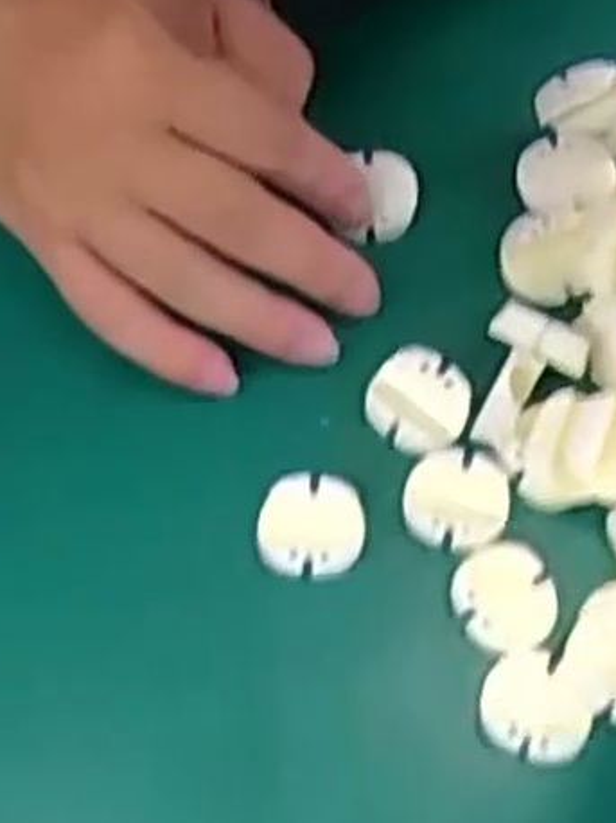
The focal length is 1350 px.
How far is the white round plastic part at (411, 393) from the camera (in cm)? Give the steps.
Edge pixels: (415, 345), (415, 455)
Physical span ≈ 3.1 cm
Span in pixels = 455 - 345 = 110 px
Depth = focal length × physical span / span in pixels = 1350 × 3.1 / 110 = 38.0 cm
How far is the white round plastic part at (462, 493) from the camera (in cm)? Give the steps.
Edge pixels: (401, 499), (510, 499)
Physical span ≈ 3.0 cm
Span in pixels = 510 - 401 = 109 px
Depth = focal length × physical span / span in pixels = 1350 × 3.0 / 109 = 37.2 cm
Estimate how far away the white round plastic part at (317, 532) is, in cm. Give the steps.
Edge pixels: (255, 526), (366, 526)
Physical span ≈ 3.0 cm
Span in pixels = 366 - 255 = 111 px
Depth = focal length × physical span / span in pixels = 1350 × 3.0 / 111 = 36.5 cm
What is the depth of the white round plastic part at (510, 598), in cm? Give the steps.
Edge pixels: (504, 540), (504, 654)
Physical span ≈ 3.0 cm
Span in pixels = 654 - 540 = 114 px
Depth = focal length × physical span / span in pixels = 1350 × 3.0 / 114 = 35.5 cm
